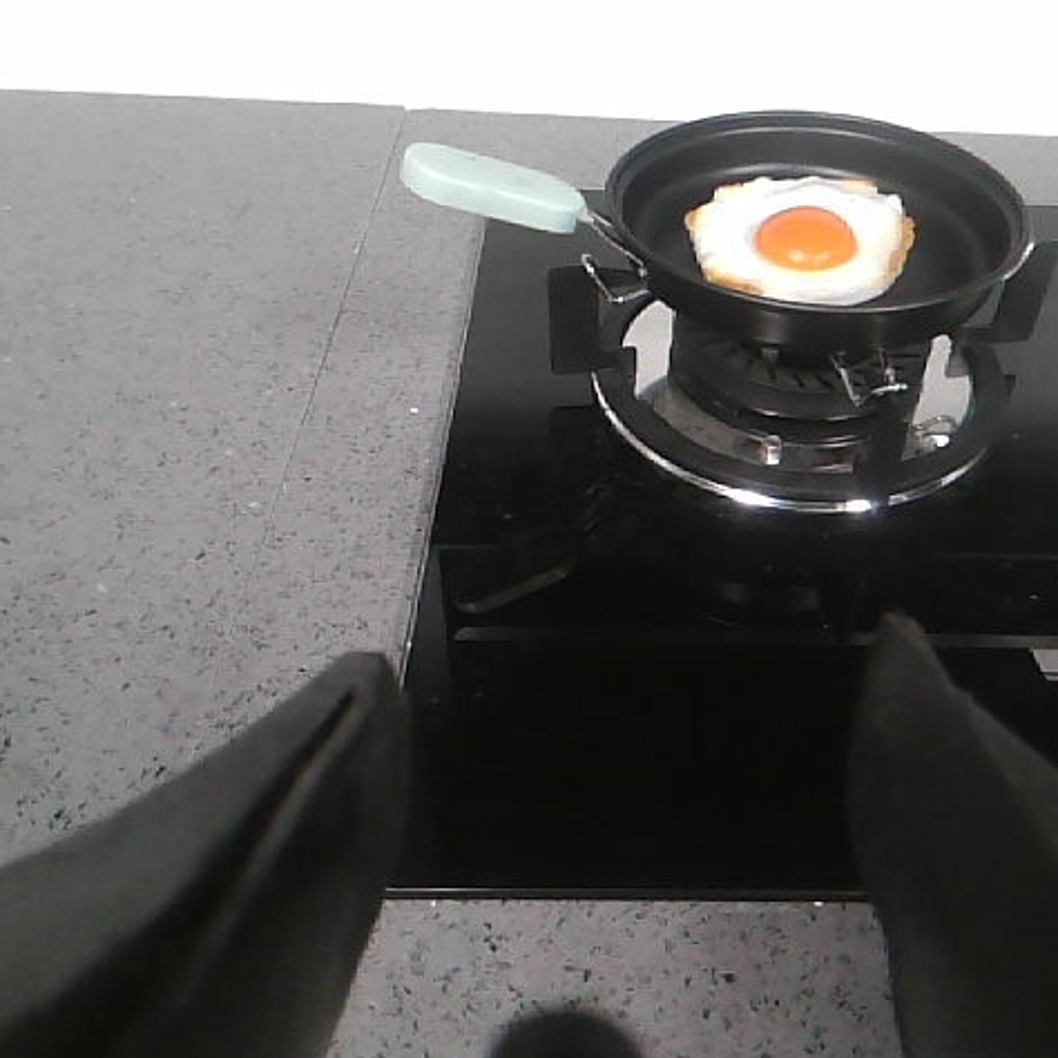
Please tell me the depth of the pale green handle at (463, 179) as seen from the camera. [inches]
14.8 inches
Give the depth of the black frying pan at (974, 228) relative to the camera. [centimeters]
45.2 centimeters
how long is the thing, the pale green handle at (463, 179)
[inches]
2.6 inches
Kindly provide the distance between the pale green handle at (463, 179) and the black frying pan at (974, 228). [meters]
0.211 meters
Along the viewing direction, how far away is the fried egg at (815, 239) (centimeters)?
42.8 centimeters
